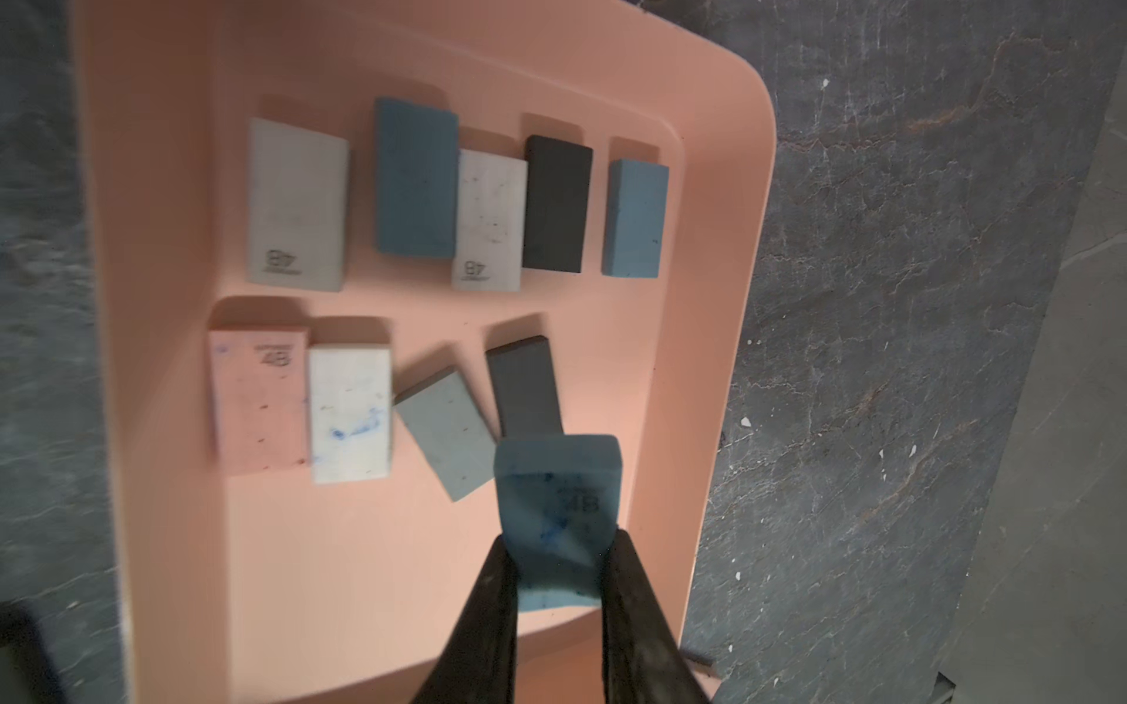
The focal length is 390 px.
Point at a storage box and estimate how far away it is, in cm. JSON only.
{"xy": [365, 579], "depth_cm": 15.3}
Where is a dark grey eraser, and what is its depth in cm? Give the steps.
Pixel: (524, 383)
Opposite edges: (494, 394), (556, 382)
Size in the image = sqrt((556 - 494)^2 + (394 - 382)^2) = 63 px
Physical size: about 2.4 cm
Distance = focal length * physical size / size in the image = 390 * 2.4 / 63 = 14.9 cm
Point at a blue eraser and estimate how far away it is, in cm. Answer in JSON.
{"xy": [557, 487], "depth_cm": 7.6}
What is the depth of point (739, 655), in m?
0.28
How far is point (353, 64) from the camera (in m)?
0.12
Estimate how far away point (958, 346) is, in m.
0.31
